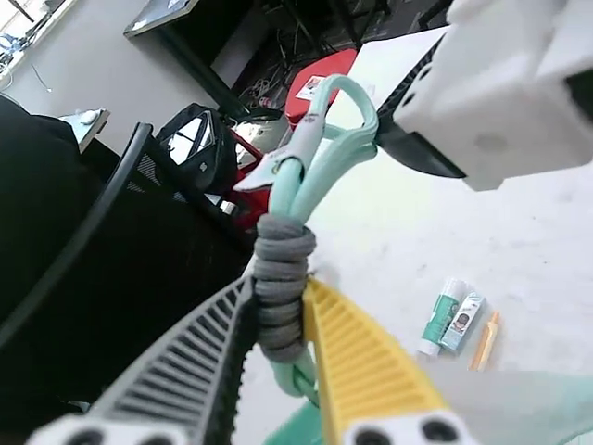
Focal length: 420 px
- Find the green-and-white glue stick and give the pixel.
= <441, 316>
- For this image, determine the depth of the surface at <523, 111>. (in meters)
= 0.108
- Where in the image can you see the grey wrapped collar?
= <281, 270>
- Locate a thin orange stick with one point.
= <485, 341>
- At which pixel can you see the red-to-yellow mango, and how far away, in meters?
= Not in frame.
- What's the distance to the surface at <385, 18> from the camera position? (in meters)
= 2.372
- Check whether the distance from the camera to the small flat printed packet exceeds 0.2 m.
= Yes.
